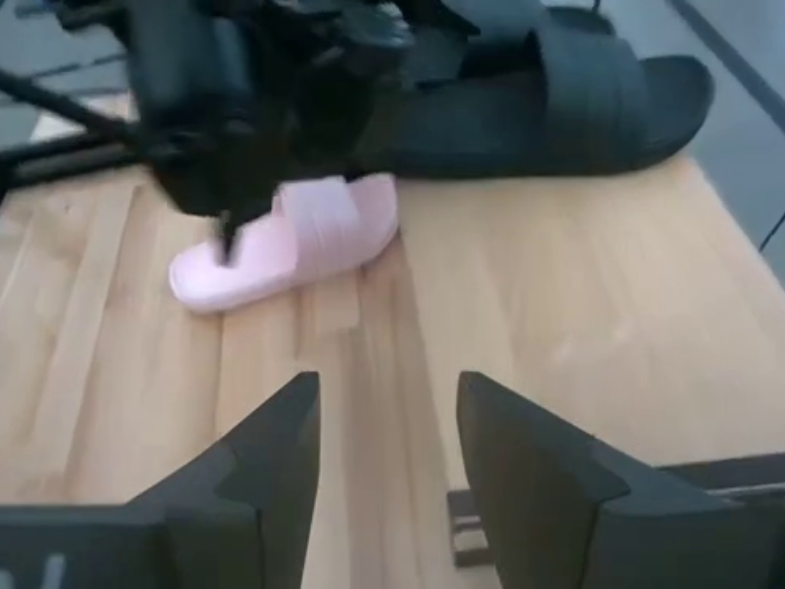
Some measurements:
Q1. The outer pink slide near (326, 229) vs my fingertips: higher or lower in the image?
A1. higher

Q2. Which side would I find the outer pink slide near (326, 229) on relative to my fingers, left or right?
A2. left

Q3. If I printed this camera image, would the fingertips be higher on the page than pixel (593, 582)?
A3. yes

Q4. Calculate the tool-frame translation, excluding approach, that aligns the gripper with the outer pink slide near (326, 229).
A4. left: 31 millimeters and down: 61 millimeters

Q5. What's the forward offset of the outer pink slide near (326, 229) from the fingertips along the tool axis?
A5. around 399 millimeters

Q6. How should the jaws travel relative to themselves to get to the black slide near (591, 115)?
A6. right: 145 millimeters, up: 47 millimeters and forward: 261 millimeters

